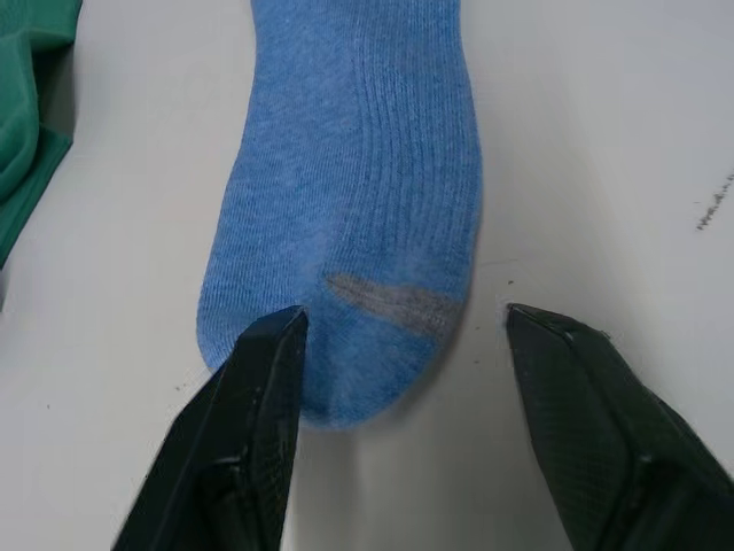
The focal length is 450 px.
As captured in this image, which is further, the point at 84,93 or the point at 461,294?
the point at 84,93

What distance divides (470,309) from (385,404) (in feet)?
0.093

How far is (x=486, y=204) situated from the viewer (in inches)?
4.25

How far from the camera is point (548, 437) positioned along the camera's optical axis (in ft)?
0.255

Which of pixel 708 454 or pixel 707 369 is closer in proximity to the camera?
pixel 708 454

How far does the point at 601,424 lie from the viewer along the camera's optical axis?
62 millimetres

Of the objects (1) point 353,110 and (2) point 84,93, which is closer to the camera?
(1) point 353,110

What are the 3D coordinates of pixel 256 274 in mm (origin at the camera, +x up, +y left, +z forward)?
(0, 28, 117)

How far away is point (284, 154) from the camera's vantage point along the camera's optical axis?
128 mm

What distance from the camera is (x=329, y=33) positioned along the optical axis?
0.132 metres

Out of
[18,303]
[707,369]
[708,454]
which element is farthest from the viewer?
[18,303]

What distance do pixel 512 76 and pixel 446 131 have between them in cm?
3.0

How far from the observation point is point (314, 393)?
94 mm

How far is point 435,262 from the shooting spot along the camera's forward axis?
0.097 metres

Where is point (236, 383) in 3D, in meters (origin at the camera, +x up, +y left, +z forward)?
(-0.016, 0.019, 0.068)

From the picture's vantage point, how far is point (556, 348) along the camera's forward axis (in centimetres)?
7.5

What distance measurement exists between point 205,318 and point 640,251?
0.345 ft

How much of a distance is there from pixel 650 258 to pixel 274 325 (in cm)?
8.1

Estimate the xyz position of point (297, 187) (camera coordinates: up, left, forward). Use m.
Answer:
(0.023, 0.018, 0.121)

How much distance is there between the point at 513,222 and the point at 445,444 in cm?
5.4

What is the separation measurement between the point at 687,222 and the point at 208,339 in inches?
4.53

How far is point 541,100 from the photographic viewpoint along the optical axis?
11.6 centimetres

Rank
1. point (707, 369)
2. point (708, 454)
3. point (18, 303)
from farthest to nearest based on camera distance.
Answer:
point (18, 303)
point (707, 369)
point (708, 454)
